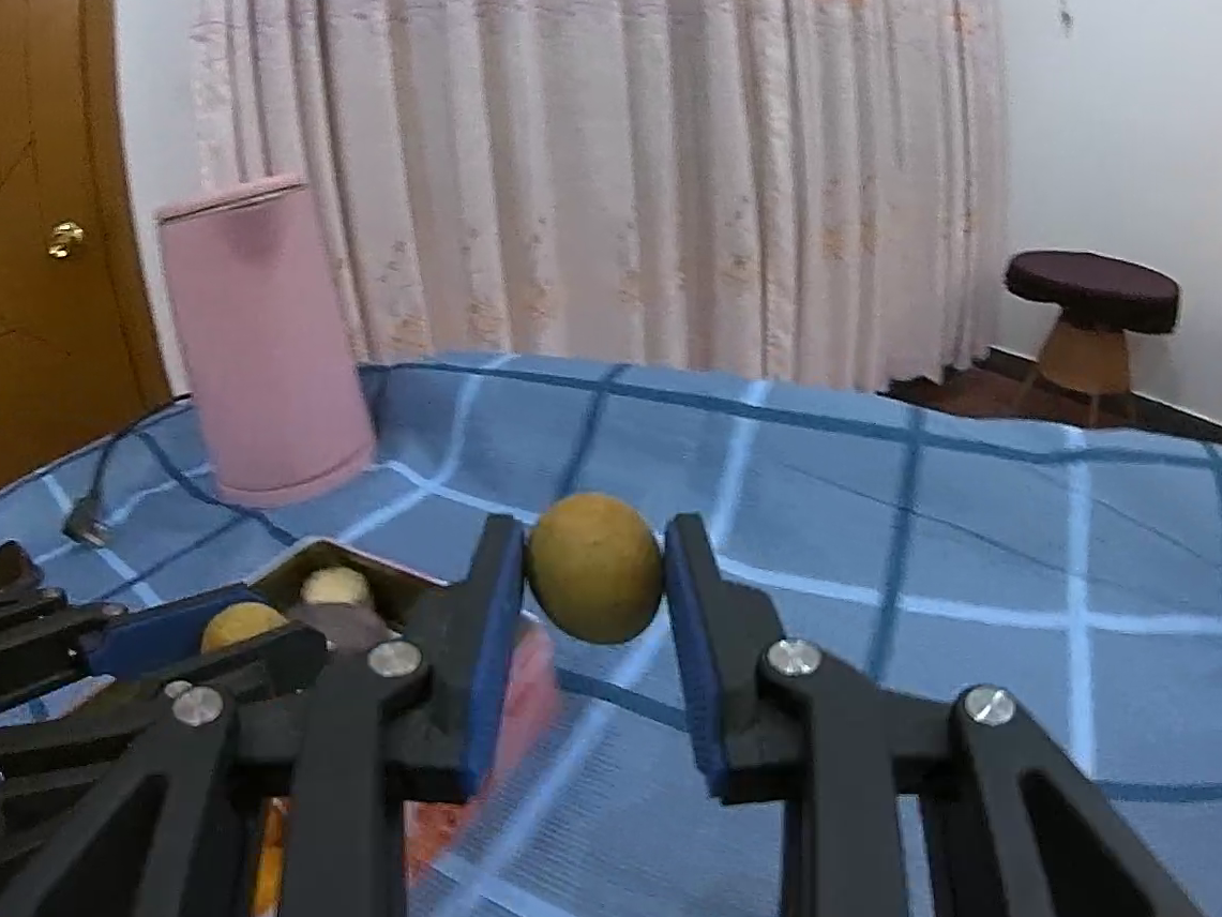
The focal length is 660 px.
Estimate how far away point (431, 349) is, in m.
1.199
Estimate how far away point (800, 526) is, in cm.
34.4
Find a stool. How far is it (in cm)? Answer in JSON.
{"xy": [1103, 297], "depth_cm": 143.6}
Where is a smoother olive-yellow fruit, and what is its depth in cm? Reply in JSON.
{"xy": [592, 547], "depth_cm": 11.3}
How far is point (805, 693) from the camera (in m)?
0.070
